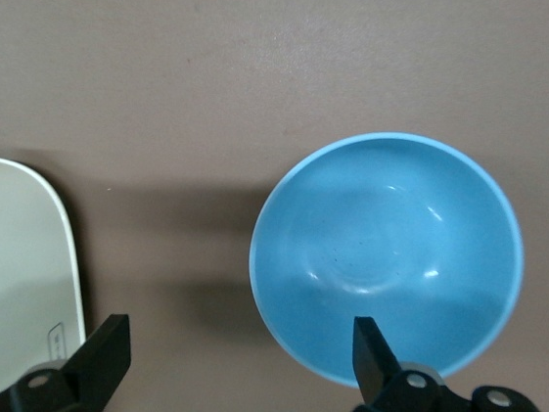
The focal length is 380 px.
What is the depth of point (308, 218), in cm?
22.0
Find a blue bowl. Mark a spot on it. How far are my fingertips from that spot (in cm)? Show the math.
Where the fingertips would meet: pixel (243, 324), depth ≈ 16.4 cm
Blue bowl: pixel (387, 226), depth ≈ 22.8 cm
Ahead = object depth - fingertip depth = 22.8 - 16.4 = 6.4 cm
Right of the fingertips ≈ 8.2 cm
Down from the fingertips ≈ -3.5 cm
Total distance = sqrt(ahead^2 + right^2 + down^2) = sqrt(6.4^2 + 8.2^2 + (-3.5)^2) = 11.0 cm
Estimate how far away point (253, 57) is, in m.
0.23
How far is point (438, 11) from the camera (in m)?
0.22
